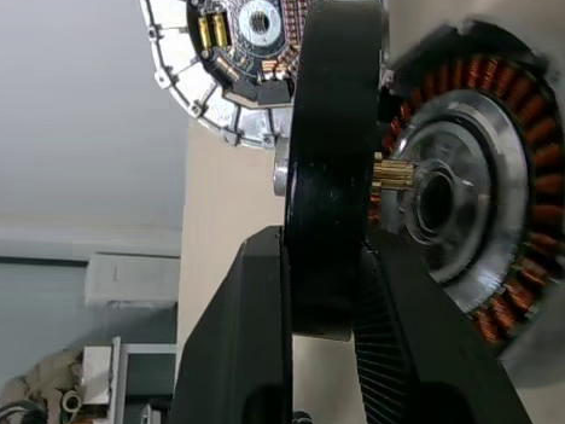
1. What distance is there between the point at x=525, y=277 and the point at x=328, y=79? (Unit: centimeters) Number only.
5.9
2. Distance of the point at x=442, y=184 from the lens? (Unit: centimeters) Number only.
12.9
3. How far is the point at x=557, y=385 away from the point at x=537, y=251? (Unit: centimeters) Number only.
4.0
4. Note to self: check how much farther the point at x=557, y=385 is from the camera than the point at x=203, y=329. (Unit: centimeters) Number only.
4.8
5. Say which is nearer to the lens: the point at x=537, y=251 or the point at x=421, y=215.
point at x=537, y=251
6. How far from the camera would you say the point at x=525, y=277 is? (Unit: centimeters) Number only.
10.3
7. distance camera the point at x=328, y=79
(Unit: centimeters) Number only.
8.4
